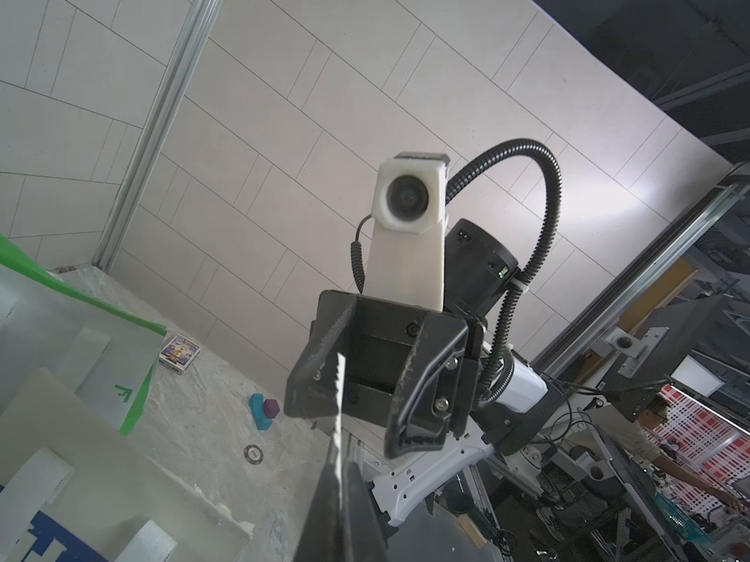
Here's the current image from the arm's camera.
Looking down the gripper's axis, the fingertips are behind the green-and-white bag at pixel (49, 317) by 206 millimetres.
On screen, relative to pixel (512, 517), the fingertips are higher.
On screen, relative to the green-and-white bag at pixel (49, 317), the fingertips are lower.
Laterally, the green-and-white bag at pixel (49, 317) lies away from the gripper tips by 288 millimetres to the left.
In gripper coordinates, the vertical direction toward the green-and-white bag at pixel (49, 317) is down.
